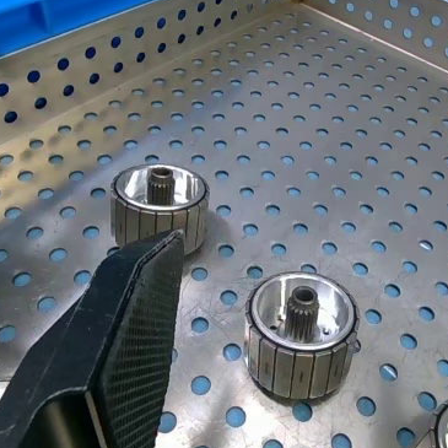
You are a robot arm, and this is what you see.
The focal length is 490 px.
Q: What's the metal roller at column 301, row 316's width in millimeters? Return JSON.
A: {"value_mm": 33}
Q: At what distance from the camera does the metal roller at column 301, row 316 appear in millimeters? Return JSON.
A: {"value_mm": 148}
